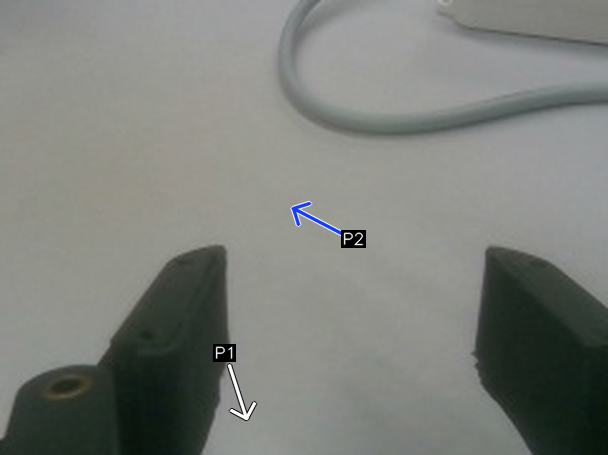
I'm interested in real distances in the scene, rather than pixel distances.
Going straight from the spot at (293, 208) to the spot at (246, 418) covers 0.08 metres.
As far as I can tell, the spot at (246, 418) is 0.15 metres from the camera.
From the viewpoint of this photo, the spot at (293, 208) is 0.20 metres away.
